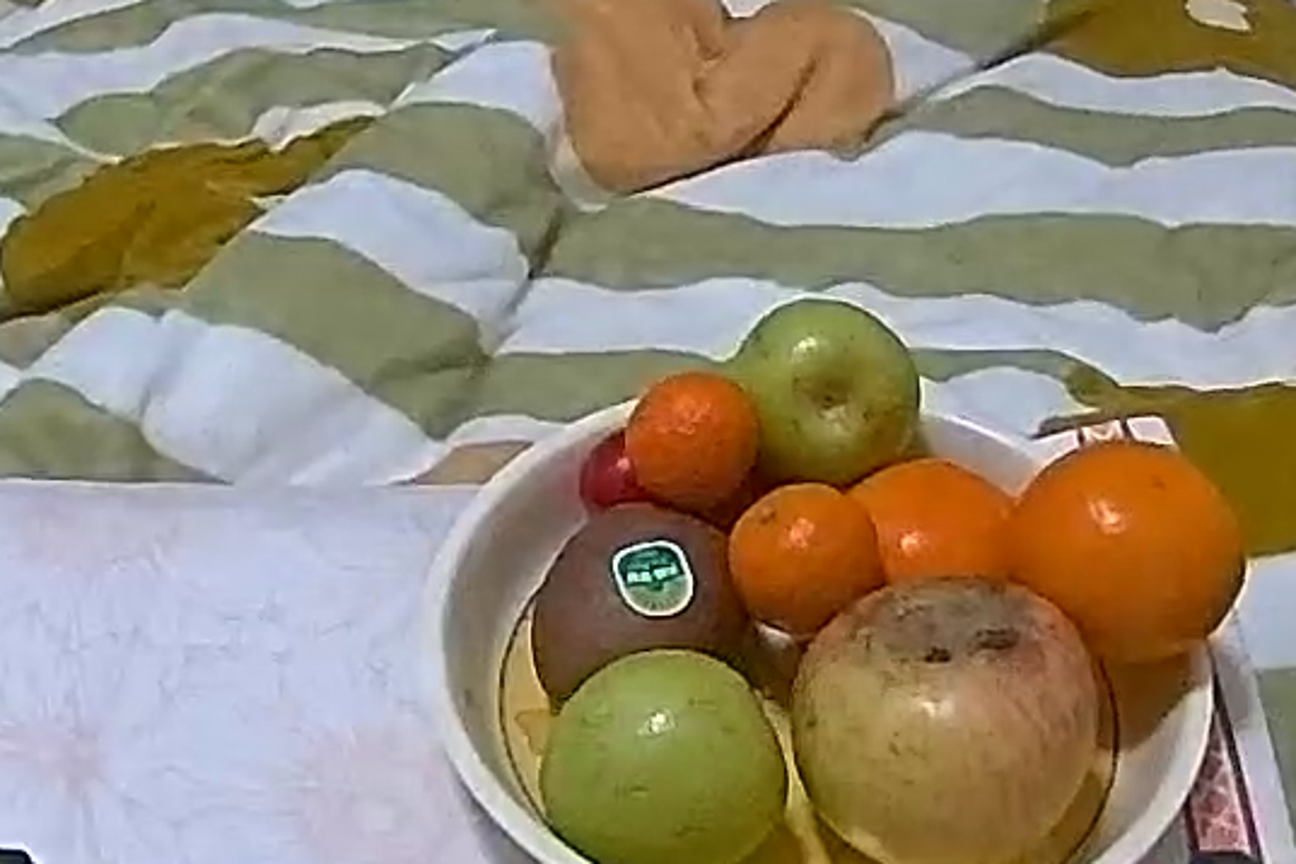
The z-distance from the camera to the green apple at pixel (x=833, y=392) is 48.0 cm.
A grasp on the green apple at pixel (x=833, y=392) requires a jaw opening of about 4.5 cm.
